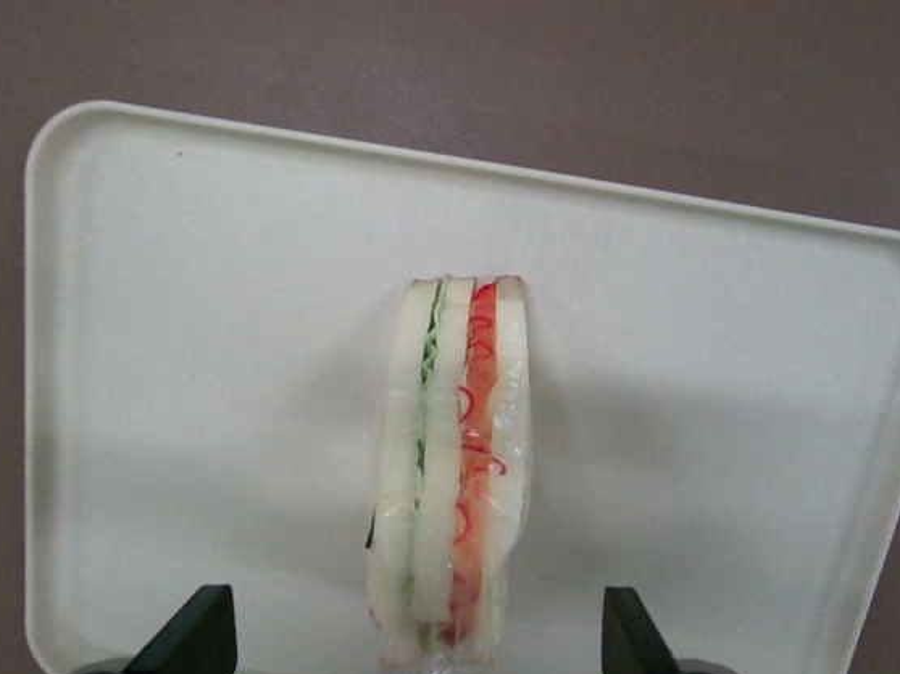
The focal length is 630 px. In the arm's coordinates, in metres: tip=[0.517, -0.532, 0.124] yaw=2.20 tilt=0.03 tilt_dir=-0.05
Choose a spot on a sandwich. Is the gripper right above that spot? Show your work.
Sandwich: at (447, 484)
Where the gripper would land: (433, 543)
Gap right in the picture ≈ 0.004 m
Gap up in the picture ≈ 0.016 m
Picture right, in the arm's axes = (cos(yaw), sin(yaw)) = (cos(2.20), sin(2.20)) = (-0.589, 0.808)
Picture up, in the arm's axes = (-sin(yaw), cos(yaw)) = (-0.808, -0.589)
Move = gap right × picture right + gap up × picture up = 0.004 × (-0.589, 0.808) + 0.016 × (-0.808, -0.589) = (-0.015, -0.006) m
Goal = tip + move = (0.517, -0.532) + (-0.015, -0.006) = (0.502, -0.538) m
Distance to move = √((-0.015)² + (-0.006)²) = 0.016 m
Lined up (within 0.02 m)? 0.016 < 0.02, so yes
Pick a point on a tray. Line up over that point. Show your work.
Tray: at (725, 403)
Where the gripper would land: (433, 543)
Gap right in the picture ≈ 0.121 m
Gap up in the picture ≈ 0.027 m
Picture right, in the arm's axes = (cos(yaw), sin(yaw)) = (cos(2.20), sin(2.20)) = (-0.589, 0.808)
Picture up, in the arm's axes = (-sin(yaw), cos(yaw)) = (-0.808, -0.589)
Move = gap right × picture right + gap up × picture up = 0.121 × (-0.589, 0.808) + 0.027 × (-0.808, -0.589) = (-0.093, 0.082) m
Goal = tip + move = (0.517, -0.532) + (-0.093, 0.082) = (0.424, -0.450) m
Distance to move = √((-0.093)² + 0.082²) = 0.124 m
Lined up before moving (within 0.02 m)? 0.124 ≥ 0.02, so no
